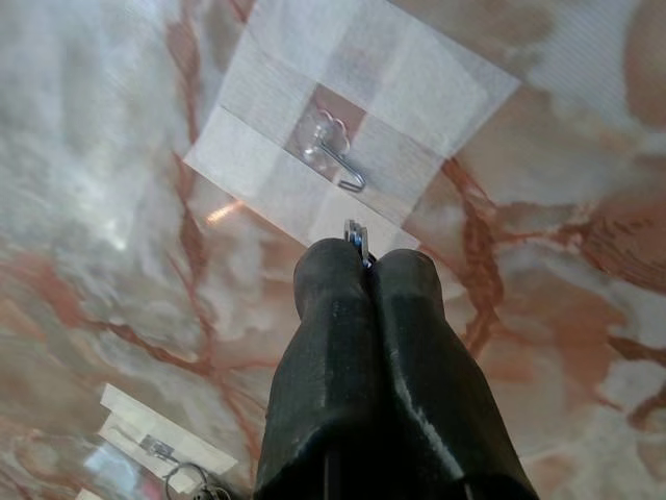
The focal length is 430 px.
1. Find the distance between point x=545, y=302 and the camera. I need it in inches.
It's about 7.0 inches away.
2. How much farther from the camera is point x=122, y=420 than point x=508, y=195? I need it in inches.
Point x=122, y=420 sits 6.9 inches further back.
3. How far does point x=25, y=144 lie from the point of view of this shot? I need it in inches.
It's 8.6 inches away.
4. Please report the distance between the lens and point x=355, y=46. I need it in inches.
Close to 5.9 inches.
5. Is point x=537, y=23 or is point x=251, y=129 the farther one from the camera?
Point x=251, y=129 is deeper.
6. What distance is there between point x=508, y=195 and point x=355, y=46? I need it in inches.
Roughly 3.1 inches.
